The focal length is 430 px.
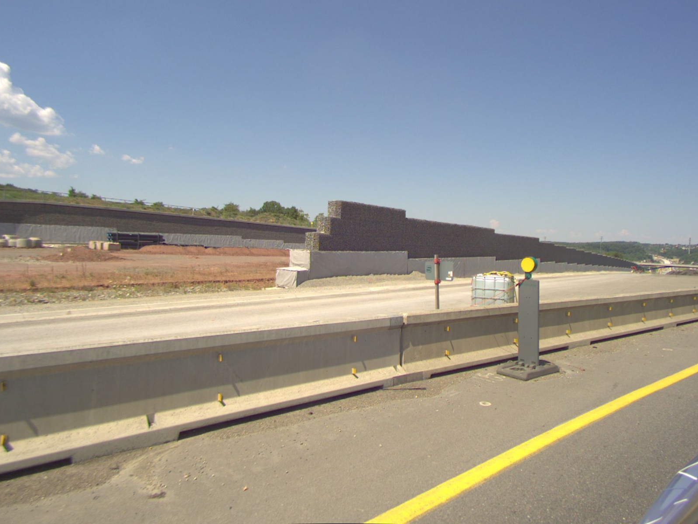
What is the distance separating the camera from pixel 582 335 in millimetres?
7468

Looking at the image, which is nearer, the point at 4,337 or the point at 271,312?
the point at 4,337

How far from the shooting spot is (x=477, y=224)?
145ft

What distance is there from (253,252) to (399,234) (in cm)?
3498

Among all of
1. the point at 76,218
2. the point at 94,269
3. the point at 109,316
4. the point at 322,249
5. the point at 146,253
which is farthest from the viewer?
the point at 76,218

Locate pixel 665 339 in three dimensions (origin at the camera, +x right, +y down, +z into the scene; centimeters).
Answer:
(582, 138, 805)

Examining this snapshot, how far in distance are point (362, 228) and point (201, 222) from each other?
4496 centimetres

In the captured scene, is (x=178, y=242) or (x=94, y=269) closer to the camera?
(x=94, y=269)

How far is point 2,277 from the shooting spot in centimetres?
2021

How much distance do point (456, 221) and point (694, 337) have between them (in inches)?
1273

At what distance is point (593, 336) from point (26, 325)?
11049mm

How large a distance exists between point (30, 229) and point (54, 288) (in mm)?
40134

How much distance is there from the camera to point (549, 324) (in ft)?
23.1

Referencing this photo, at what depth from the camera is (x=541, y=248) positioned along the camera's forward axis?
64920 millimetres

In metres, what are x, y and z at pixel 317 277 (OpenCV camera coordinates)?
(-1.79, 0.81, 24.41)

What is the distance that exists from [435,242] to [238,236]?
43217 millimetres

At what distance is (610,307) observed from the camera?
8320 millimetres

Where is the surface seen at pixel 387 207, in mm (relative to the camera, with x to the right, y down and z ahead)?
(2677, -3706, 30453)

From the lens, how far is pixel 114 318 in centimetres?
996

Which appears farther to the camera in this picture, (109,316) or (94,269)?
(94,269)

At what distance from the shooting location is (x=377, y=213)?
29.5 m

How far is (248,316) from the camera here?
10.9 m

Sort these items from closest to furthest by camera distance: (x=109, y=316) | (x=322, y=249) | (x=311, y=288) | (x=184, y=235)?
(x=109, y=316)
(x=311, y=288)
(x=322, y=249)
(x=184, y=235)
